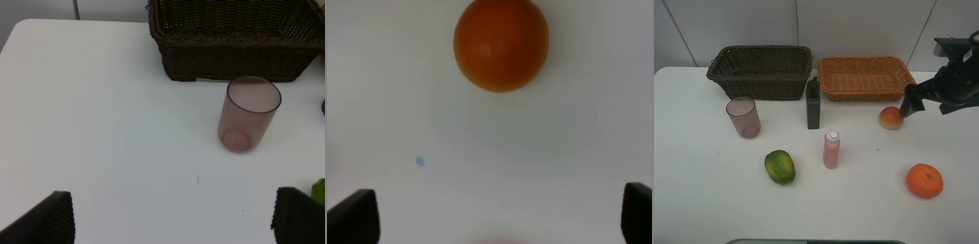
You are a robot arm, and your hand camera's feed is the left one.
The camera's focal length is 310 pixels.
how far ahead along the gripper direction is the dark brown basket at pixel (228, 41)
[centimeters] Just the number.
36.6
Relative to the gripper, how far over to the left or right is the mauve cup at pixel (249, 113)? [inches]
right: 3.9
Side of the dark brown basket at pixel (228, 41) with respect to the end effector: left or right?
right
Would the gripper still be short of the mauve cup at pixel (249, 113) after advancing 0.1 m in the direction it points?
Yes
